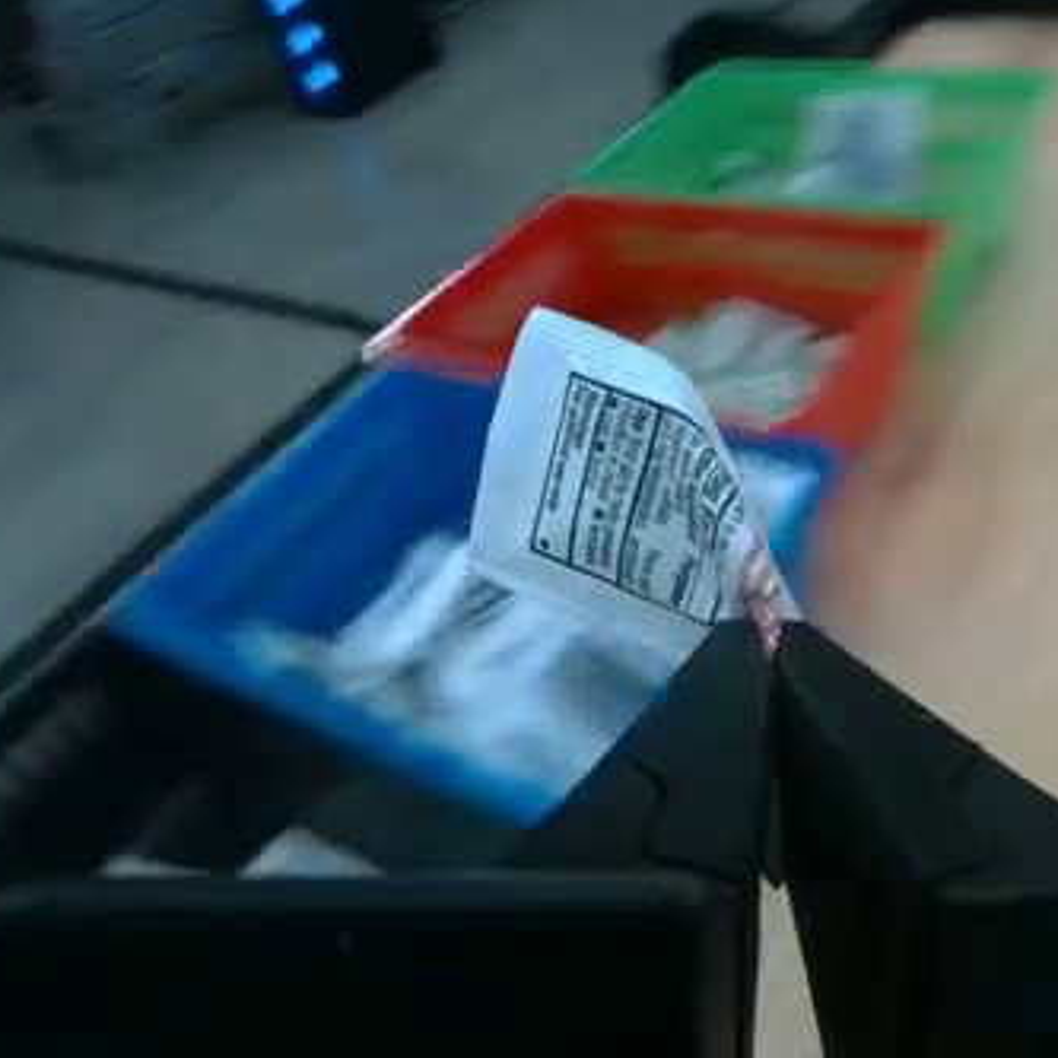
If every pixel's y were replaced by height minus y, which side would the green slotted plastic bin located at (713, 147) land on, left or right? Right
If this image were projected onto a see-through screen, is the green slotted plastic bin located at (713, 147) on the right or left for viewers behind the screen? Left
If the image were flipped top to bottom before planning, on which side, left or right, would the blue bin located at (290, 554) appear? Left
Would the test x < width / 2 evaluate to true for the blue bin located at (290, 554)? Yes
